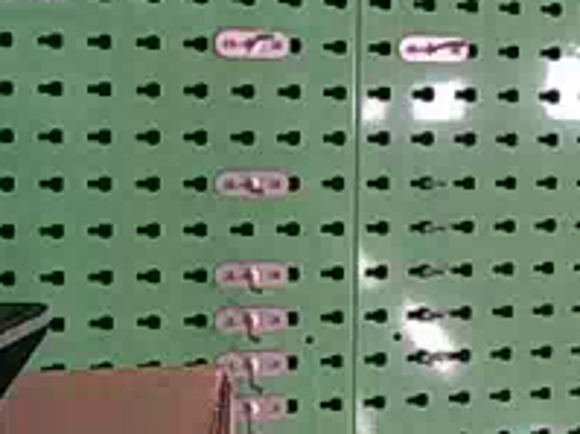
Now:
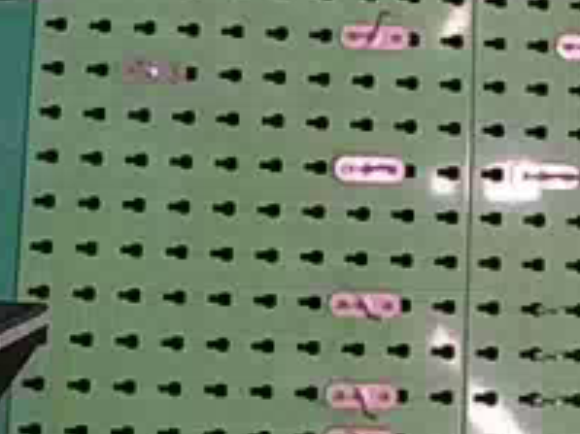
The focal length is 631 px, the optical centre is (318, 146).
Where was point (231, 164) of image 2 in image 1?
[105, 42]
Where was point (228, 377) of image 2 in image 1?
[111, 264]
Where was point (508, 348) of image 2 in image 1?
[400, 223]
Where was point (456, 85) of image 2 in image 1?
out of view
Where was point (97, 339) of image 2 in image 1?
out of view
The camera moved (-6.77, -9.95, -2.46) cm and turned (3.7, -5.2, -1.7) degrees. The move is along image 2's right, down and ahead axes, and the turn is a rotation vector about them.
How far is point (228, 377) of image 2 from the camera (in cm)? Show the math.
In image 1: (111, 264)
Lens distortion: small
Without the rotation = (111, 264) rotated by (-3.7, 5.2, 1.7) degrees = (166, 298)
Shift in y = 298 - 377 = -79 px
Pixels from centre = 298 - 146 = 152 px
Depth = (focal length * move down - pixels from centre * move ahead) / shift = (631 * (-9.95) - 152 * (-2.46)) / (-79) = (-6278.45 - (-373.92)) / (-79) = -5904.53 / (-79) = 74.7 cm
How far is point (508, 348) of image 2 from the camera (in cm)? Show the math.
In image 1: (400, 223)
Lens distortion: small
Without the rotation = (400, 223) rotated by (-3.7, 5.2, 1.7) degrees = (457, 270)
Shift in y = 270 - 348 = -78 px
Pixels from centre = 270 - 146 = 124 px
Depth = (focal length * move down - pixels from centre * move ahead) / shift = (631 * (-9.95) - 124 * (-2.46)) / (-78) = (-6278.45 - (-305.04)) / (-78) = -5973.41 / (-78) = 76.6 cm
